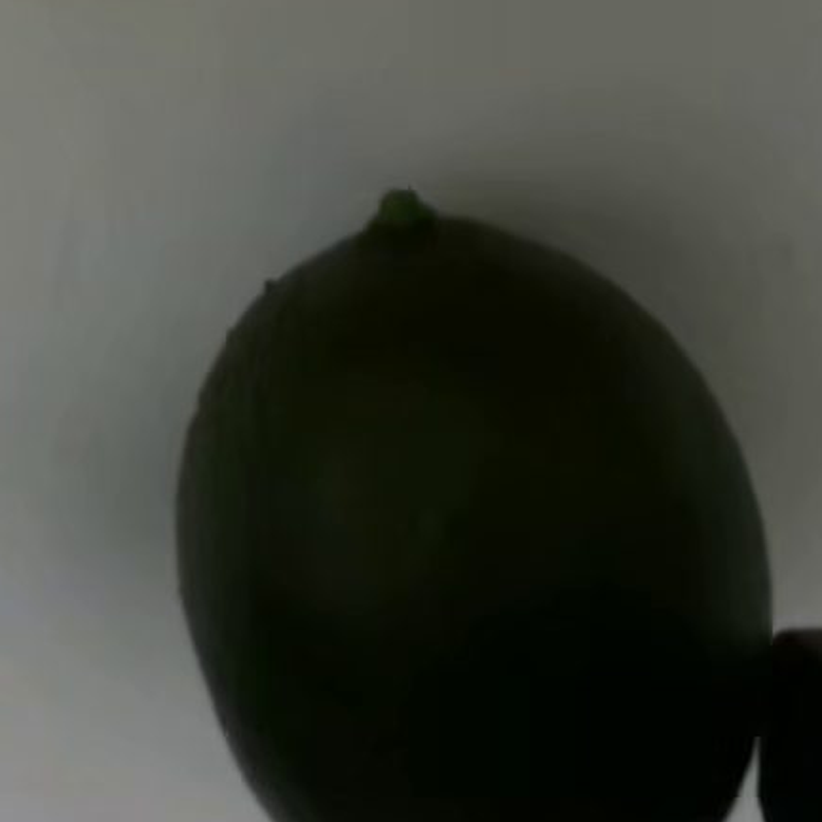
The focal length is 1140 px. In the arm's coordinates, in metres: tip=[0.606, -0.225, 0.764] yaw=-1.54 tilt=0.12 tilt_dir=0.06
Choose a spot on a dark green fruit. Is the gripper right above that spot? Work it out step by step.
Dark green fruit: at (477, 538)
Going straight down, the gripper lands at: (311, 499)
Error right in the image ≈ 0.013 m
Error up in the image ≈ 0.024 m (measured parallel to the ground, though from here the point appears below the landing spot)
Image right, in the arm's axes = (cos(yaw), sin(yaw)) = (cos(-1.54), sin(-1.54)) = (0.031, -1.000)
Image up, in the arm's axes = (-sin(yaw), cos(yaw)) = (1.000, 0.031)
Move = error right × image right + error up × image up = 0.013 × (0.031, -1.000) + 0.024 × (1.000, 0.031) = (0.024, -0.012) m
New position = tip + move = (0.606, -0.225) + (0.024, -0.012) = (0.630, -0.237) m
Distance to move = √(0.024² + (-0.012)²) = 0.027 m
Lined up (within 0.02 m)? 0.027 ≥ 0.02, so no
